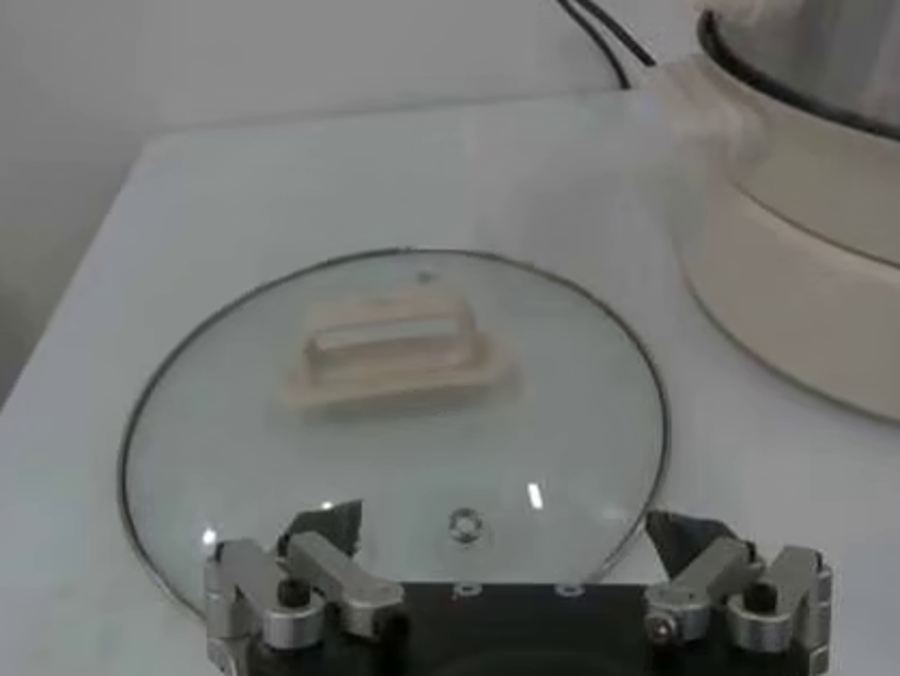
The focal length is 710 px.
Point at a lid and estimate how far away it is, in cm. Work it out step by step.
Pixel: (425, 384)
Edges: (126, 439), (663, 403)
Size in the image = sqrt((663 - 126)**2 + (439 - 403)**2) = 538 px
True size ~ 27.1 cm
Distance from the camera = focal length * true size / size in the image = 710 * 27.1 / 538 = 35.8 cm
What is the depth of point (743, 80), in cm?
31.4
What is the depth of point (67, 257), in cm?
66.2
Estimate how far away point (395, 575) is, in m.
0.286
